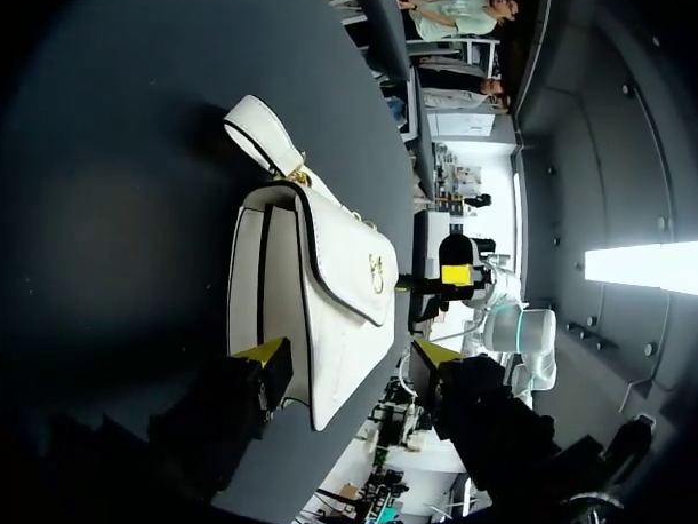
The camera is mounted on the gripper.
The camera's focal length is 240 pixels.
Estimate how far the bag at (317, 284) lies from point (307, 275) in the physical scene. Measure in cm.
They're about 0.8 cm apart.
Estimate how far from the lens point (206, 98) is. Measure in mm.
Roughly 96 mm.
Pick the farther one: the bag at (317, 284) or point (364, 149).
Point (364, 149) sits farther back.
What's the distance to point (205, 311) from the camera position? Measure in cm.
Roughly 11.5 cm.
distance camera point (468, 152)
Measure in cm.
Around 491.0 cm.
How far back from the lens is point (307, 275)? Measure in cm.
Roughly 11.5 cm.
